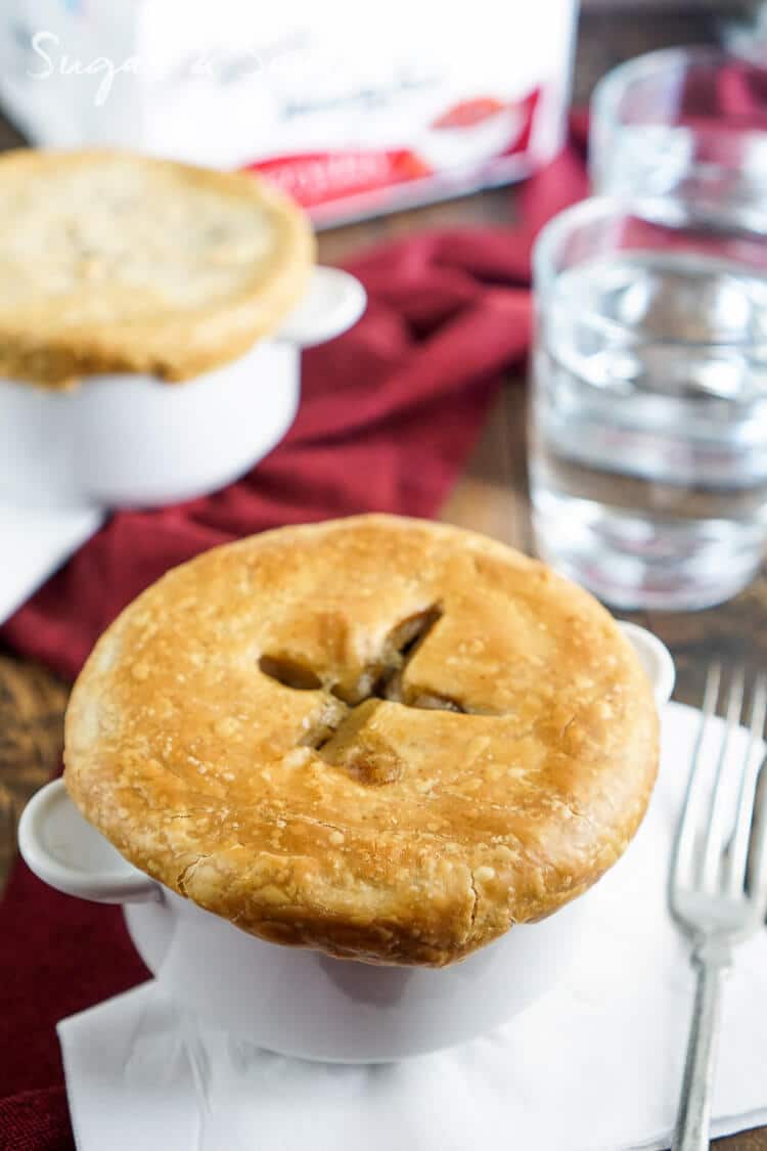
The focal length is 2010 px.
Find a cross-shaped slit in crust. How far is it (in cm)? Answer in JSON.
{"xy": [367, 692], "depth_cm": 46.2}
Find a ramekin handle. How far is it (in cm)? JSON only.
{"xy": [77, 853], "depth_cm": 43.6}
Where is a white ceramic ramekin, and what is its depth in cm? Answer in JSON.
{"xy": [308, 978], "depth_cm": 41.4}
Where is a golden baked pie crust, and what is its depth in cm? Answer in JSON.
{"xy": [351, 760], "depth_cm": 43.4}
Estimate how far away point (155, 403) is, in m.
0.597
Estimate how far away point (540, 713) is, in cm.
44.1
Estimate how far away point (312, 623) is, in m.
0.467
